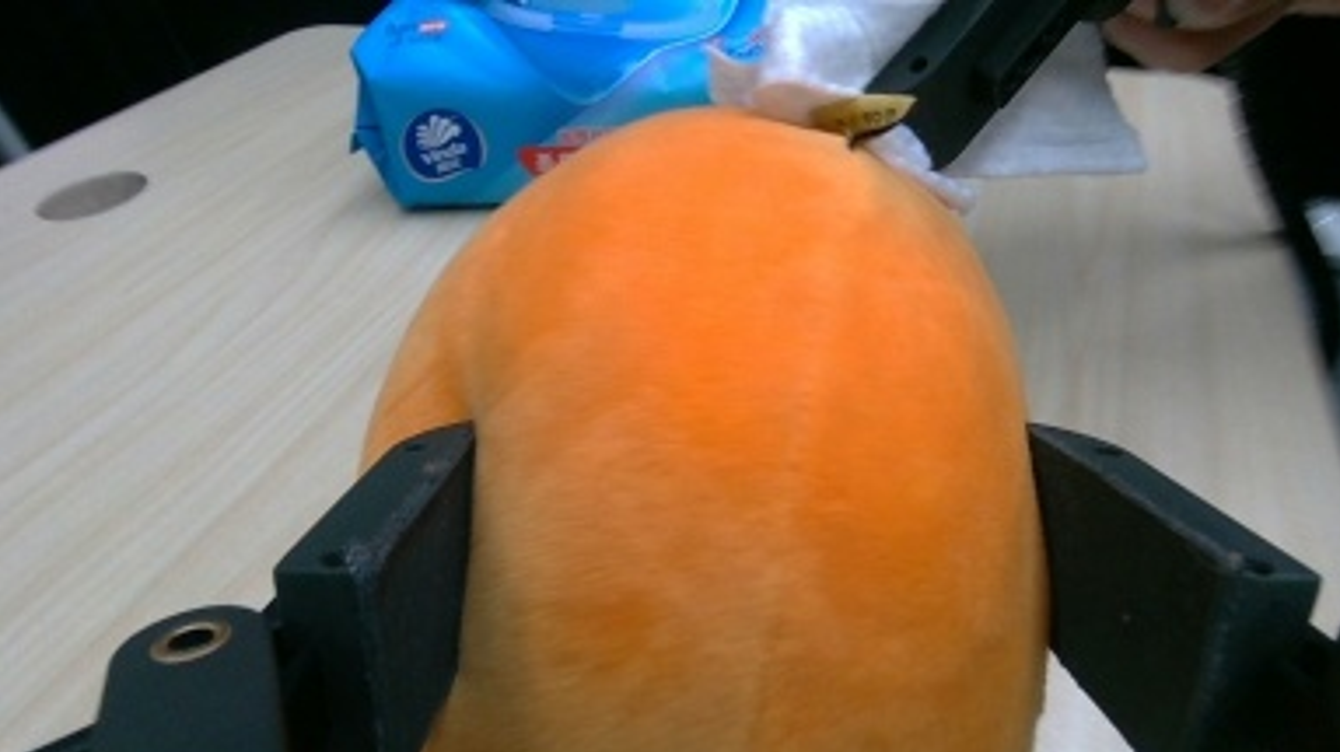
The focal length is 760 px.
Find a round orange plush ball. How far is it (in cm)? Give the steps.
Pixel: (711, 334)
Opposite edges: (477, 473), (1030, 473)
Size in pixels = 1030 - 477 = 553 px
Actual size ≈ 6.1 cm
Distance from the camera = focal length * actual size / size in pixels = 760 * 6.1 / 553 = 8.4 cm
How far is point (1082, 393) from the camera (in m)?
0.23
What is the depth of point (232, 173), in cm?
38.1
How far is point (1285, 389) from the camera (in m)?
0.22
